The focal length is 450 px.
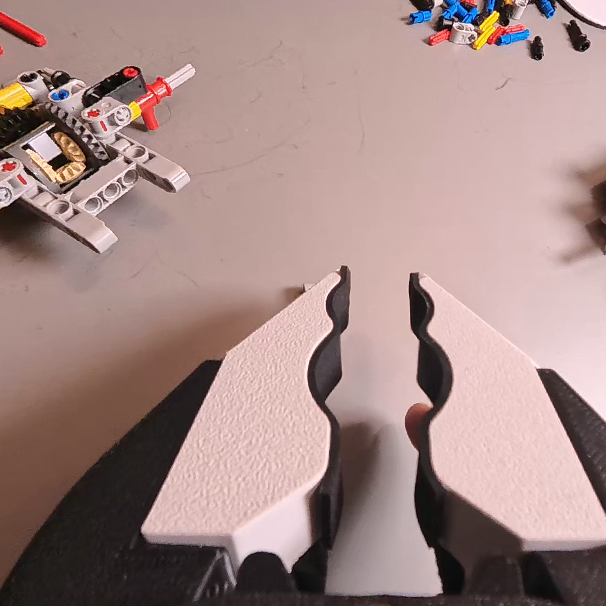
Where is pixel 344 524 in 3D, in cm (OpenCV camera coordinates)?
(1.5, 7.2, 14.5)

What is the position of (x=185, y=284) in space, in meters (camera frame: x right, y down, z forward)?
(-0.041, -0.006, 0.179)

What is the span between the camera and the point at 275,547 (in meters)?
0.07

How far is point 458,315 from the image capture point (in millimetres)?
106

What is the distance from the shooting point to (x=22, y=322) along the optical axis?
0.17 meters

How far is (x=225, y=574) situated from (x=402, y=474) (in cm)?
10.2

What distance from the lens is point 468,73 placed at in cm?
24.7

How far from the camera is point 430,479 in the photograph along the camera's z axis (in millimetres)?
69

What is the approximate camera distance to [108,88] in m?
0.18

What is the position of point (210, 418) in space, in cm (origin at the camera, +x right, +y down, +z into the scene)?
(-1.6, 2.1, 8.5)

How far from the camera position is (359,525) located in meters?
0.14

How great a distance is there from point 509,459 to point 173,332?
0.13 meters

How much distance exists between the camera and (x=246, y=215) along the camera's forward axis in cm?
19.4

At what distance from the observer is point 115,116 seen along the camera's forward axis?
178 millimetres
